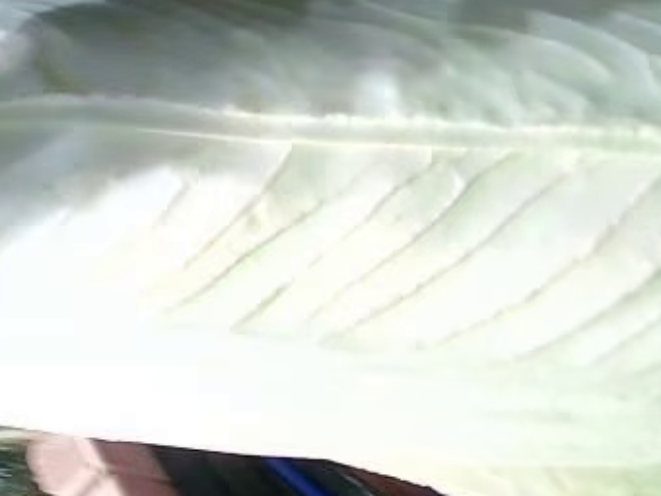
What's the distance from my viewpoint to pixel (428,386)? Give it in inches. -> 3.8 in.
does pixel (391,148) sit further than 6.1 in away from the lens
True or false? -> False.
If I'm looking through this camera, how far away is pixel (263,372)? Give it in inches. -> 3.7 in.
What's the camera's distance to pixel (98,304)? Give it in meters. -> 0.081 m.
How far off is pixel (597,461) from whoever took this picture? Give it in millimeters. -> 106 mm.
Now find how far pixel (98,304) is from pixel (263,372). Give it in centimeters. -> 2.8 cm.
